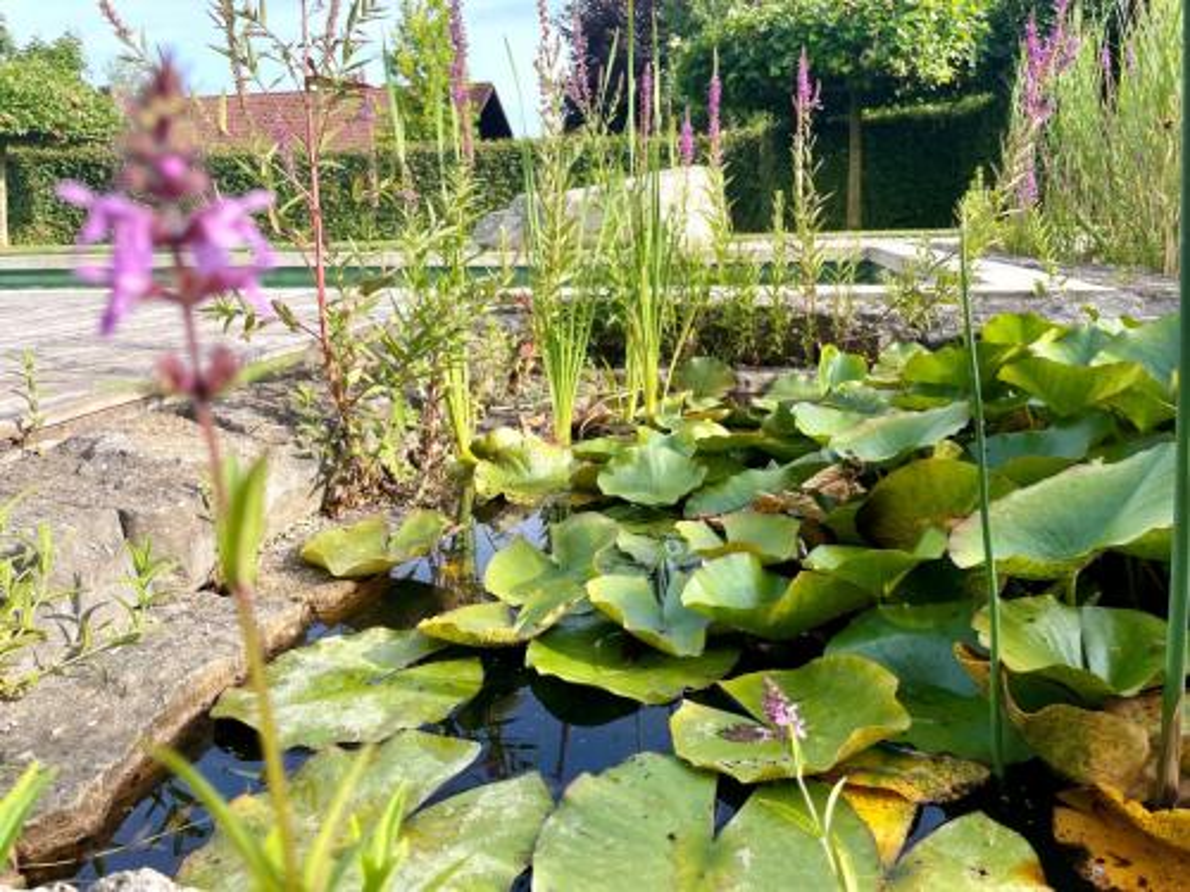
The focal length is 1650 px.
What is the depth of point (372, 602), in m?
1.596
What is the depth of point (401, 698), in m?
1.321
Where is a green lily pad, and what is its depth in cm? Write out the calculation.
Pixel: (358, 688)
Edge pixels: (213, 712), (481, 671)
Size in the image = √((481 - 213)² + (712 - 671)²) = 271 px
Physical size ≈ 22.0 cm
Depth = focal length × physical size / size in the image = 1650 × 22.0 / 271 = 133.9 cm
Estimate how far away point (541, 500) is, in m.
1.948
